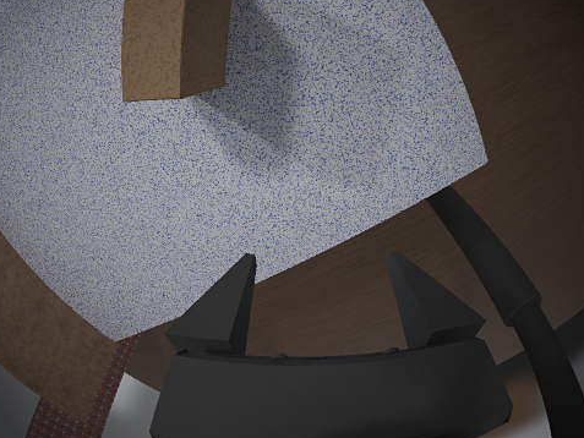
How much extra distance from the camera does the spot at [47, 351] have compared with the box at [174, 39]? Roughly 20.6 cm.
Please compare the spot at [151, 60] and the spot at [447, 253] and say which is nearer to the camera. The spot at [151, 60].
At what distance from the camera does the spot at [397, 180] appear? Roughly 21.7 cm.
